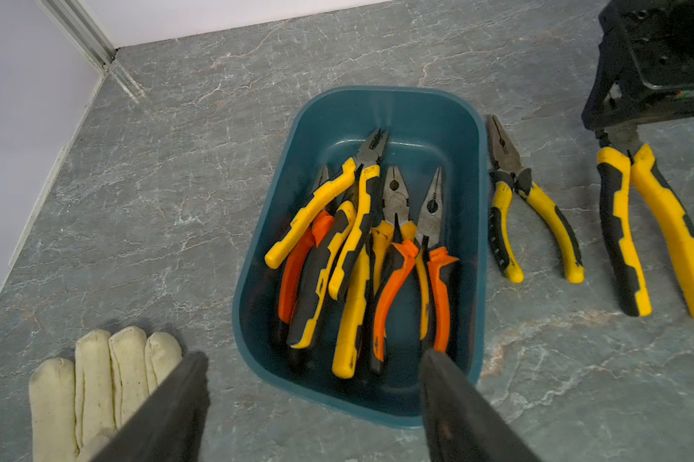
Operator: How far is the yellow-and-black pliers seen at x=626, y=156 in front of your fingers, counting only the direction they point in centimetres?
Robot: 15.3 cm.
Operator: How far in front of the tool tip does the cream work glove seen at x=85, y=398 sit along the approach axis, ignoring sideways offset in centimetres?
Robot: 11.0 cm.
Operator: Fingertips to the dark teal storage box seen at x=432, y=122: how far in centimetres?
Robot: 27.2 cm.
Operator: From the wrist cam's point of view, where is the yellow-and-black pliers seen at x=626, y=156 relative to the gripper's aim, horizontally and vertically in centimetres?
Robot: Right 22.7 cm and up 0.1 cm.
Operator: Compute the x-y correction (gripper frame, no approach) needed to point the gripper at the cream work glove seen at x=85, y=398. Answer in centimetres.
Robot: Left 19.1 cm and down 19.1 cm.
